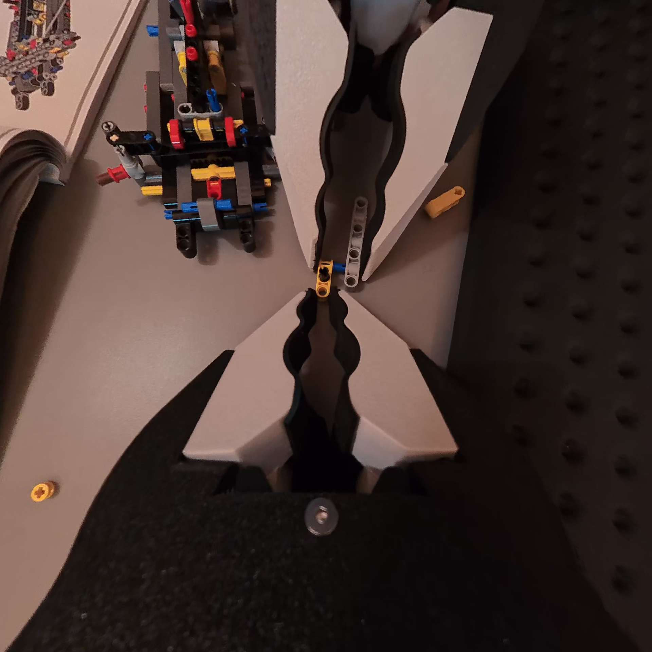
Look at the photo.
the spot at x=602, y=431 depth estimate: 12.0 cm
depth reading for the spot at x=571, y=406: 12.3 cm
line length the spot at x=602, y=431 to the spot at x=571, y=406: 1.6 cm
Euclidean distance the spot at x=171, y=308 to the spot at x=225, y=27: 17.7 cm
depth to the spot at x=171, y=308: 15.1 cm
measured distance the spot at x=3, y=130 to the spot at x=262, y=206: 13.3 cm
